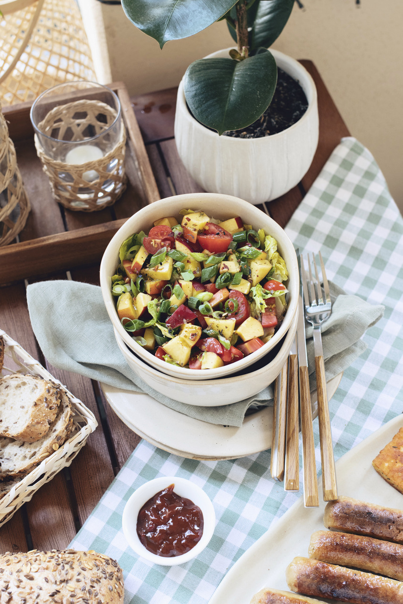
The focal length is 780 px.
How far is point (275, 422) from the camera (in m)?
0.63
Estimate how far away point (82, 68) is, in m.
0.93
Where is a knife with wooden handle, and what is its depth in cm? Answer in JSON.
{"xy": [306, 411], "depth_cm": 63.3}
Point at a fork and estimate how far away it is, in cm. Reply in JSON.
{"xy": [317, 319], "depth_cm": 68.0}
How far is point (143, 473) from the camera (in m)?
0.65
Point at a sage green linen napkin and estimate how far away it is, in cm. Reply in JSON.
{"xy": [101, 356], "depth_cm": 65.9}
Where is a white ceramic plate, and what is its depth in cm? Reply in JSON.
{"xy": [195, 429], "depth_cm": 63.2}
